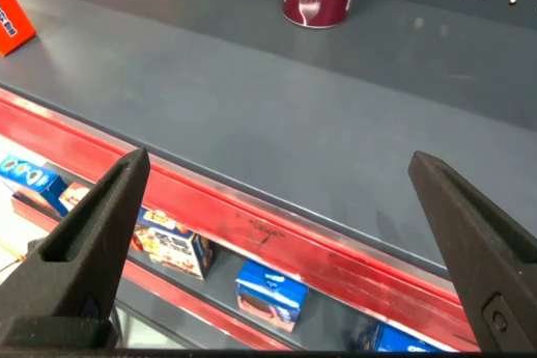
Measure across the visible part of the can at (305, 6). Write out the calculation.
Physical span: about 6.8 cm
Edges: (283, 6), (348, 6)
Span in the image = 348 - 283 = 65 px
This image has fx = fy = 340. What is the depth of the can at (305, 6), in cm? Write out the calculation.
Distance from the camera = focal length * physical span / span in the image = 340 * 6.8 / 65 = 35.6 cm
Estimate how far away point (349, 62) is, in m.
0.327
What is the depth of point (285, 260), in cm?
23.3
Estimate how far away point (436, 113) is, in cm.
29.4
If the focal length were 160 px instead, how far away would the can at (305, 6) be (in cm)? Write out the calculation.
Distance from the camera = focal length * physical span / span in the image = 160 * 6.8 / 65 = 16.7 cm
